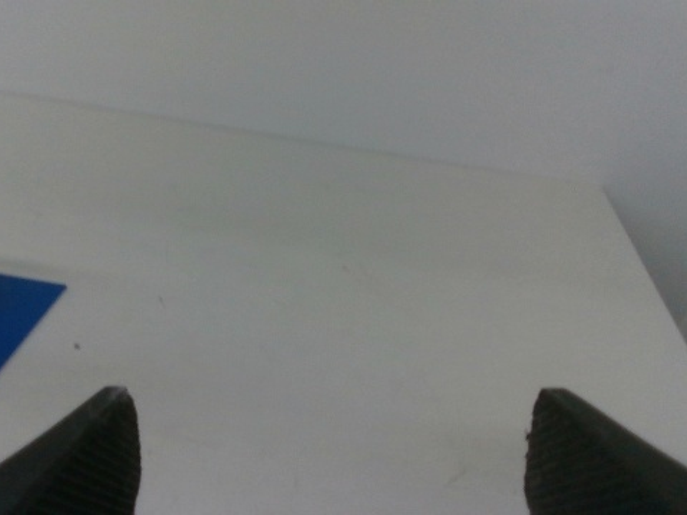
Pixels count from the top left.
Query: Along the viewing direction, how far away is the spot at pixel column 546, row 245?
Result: around 21.3 in
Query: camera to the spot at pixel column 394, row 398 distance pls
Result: around 14.2 in
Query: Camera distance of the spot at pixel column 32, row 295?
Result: around 14.8 in
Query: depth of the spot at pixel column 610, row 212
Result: around 24.3 in
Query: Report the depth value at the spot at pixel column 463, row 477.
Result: around 12.7 in
